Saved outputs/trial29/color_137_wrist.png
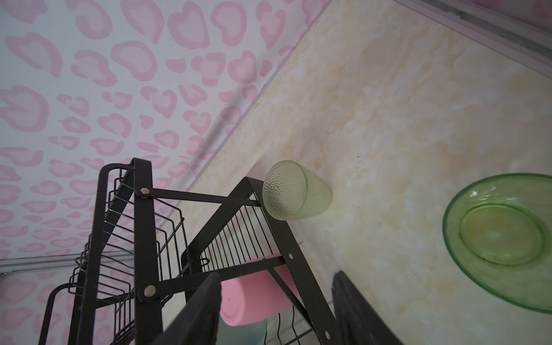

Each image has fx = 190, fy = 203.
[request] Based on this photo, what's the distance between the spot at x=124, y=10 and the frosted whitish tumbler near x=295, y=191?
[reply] 398mm
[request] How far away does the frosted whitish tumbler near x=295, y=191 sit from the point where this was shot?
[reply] 248mm
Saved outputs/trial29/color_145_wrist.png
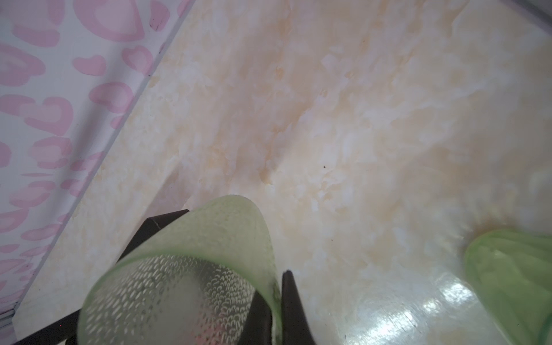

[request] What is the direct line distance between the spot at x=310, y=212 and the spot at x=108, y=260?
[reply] 399mm
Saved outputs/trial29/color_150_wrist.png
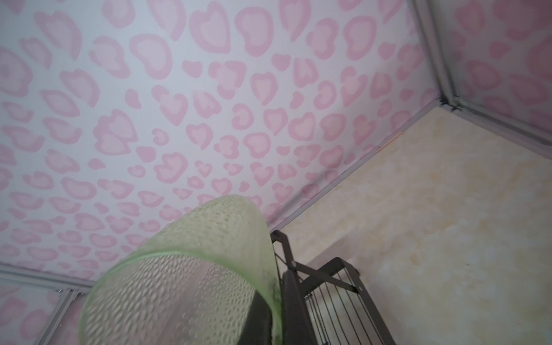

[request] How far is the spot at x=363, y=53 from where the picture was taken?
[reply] 403mm
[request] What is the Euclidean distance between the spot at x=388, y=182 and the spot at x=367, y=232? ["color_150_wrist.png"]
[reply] 124mm
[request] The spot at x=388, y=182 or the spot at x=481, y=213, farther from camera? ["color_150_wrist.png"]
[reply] the spot at x=388, y=182
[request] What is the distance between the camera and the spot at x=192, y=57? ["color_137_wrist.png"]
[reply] 406mm
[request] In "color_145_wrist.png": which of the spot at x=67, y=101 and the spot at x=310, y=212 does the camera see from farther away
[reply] the spot at x=67, y=101
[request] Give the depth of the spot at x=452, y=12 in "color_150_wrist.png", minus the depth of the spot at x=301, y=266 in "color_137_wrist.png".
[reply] 56mm
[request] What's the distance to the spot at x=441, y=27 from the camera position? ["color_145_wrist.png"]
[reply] 166mm
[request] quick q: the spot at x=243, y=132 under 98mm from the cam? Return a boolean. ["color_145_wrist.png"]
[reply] false
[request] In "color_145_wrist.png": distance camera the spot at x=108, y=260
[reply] 362mm
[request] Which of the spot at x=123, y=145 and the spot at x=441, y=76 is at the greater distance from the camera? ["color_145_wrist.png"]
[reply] the spot at x=123, y=145
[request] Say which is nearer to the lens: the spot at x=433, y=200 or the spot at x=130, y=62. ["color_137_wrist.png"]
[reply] the spot at x=433, y=200
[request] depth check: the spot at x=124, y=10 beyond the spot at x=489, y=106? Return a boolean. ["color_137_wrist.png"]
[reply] true
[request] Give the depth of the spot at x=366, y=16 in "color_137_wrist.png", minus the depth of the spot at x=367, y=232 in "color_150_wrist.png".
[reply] -102mm
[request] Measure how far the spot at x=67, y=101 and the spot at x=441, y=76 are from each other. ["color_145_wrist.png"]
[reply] 480mm
